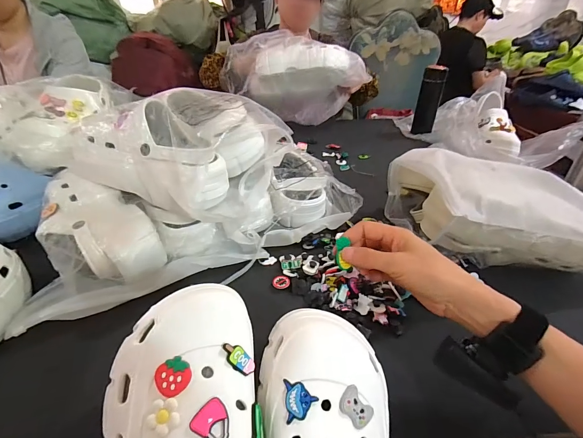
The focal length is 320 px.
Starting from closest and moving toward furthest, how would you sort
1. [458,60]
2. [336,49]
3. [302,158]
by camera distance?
1. [302,158]
2. [336,49]
3. [458,60]

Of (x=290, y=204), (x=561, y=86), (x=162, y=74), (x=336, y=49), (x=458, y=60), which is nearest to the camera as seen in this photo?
(x=290, y=204)

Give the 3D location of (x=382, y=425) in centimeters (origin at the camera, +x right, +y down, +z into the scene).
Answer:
(7.1, 16.2, 25.4)

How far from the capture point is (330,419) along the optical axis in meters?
0.239

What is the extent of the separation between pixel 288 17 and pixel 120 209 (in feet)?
3.097

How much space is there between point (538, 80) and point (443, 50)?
1.950 ft

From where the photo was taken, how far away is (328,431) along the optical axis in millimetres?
234

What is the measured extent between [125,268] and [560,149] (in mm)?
889

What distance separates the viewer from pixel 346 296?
44.1 cm

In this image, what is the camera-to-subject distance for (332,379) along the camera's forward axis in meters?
0.252

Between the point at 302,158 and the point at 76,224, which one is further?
the point at 302,158

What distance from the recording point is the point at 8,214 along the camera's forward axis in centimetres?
51.4

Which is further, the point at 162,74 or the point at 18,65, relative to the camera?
the point at 162,74

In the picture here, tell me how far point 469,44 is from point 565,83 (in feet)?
1.897

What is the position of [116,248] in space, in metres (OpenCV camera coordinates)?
(-0.225, 0.038, 0.415)

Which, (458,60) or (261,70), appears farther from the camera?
(458,60)

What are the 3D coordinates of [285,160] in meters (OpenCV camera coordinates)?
(-0.010, -0.107, 0.594)

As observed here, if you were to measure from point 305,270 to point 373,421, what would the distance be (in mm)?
249

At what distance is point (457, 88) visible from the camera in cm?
212.2

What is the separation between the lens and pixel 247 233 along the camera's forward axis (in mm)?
508

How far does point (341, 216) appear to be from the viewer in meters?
0.563

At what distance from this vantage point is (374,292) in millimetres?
452

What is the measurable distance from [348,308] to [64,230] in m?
0.392
